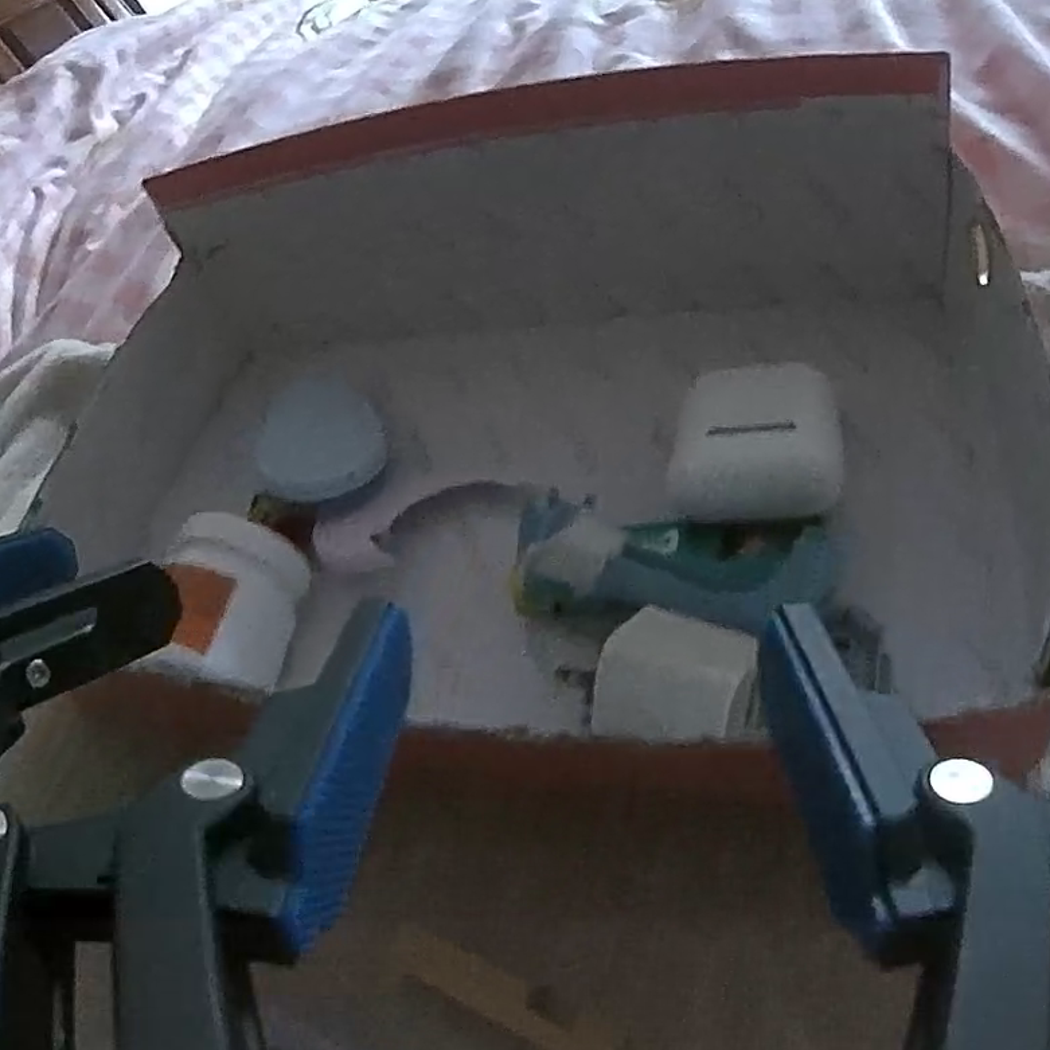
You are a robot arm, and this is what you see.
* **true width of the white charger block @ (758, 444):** 4.1 cm
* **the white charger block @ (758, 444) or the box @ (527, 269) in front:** the white charger block
